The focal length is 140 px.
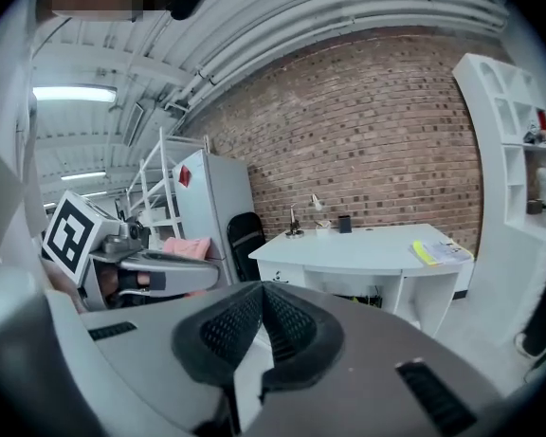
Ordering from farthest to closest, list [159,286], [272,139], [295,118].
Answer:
1. [272,139]
2. [295,118]
3. [159,286]

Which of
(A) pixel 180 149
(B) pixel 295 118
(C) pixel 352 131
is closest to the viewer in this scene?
(C) pixel 352 131

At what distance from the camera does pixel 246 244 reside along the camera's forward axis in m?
1.232

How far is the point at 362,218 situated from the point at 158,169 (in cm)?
281.5

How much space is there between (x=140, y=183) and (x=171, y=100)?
1845 millimetres

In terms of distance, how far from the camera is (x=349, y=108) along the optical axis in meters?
0.881

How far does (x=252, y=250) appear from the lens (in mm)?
1263

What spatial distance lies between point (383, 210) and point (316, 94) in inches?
43.87

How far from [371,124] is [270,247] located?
47.50 inches

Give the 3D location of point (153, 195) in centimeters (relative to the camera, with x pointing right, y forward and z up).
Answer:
(-173.9, 167.1, 31.8)

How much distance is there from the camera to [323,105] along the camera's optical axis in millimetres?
967

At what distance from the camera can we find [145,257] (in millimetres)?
117

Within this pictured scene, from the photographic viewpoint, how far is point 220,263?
3.428ft

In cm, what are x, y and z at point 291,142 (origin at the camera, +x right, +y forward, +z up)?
(17.2, 118.5, 68.2)

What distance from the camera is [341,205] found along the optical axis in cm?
110.6

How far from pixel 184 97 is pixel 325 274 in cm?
249.1

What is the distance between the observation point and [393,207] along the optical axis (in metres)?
0.909

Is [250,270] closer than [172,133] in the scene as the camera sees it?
Yes

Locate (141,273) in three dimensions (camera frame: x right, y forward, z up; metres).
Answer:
(-0.116, 0.094, -0.051)

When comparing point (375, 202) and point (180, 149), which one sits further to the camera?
point (180, 149)

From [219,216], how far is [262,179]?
2.022ft

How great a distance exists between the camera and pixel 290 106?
3.596 feet

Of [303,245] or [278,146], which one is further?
[278,146]
